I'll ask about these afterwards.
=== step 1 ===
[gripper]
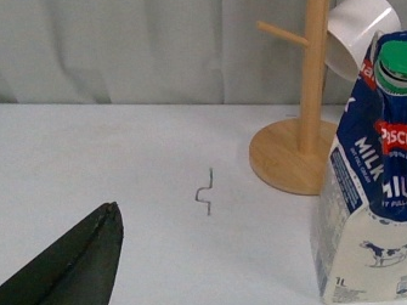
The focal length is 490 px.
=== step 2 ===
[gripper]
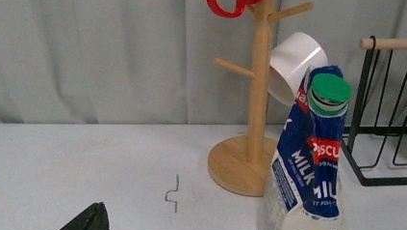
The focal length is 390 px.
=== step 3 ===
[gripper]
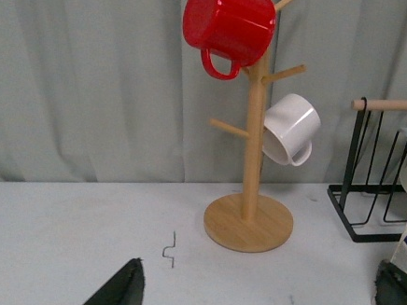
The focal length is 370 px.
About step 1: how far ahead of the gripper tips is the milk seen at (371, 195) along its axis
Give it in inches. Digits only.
6.5

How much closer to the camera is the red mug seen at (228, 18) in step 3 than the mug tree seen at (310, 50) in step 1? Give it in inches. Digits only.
4.4

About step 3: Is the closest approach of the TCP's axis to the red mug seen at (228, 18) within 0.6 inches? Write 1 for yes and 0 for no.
0

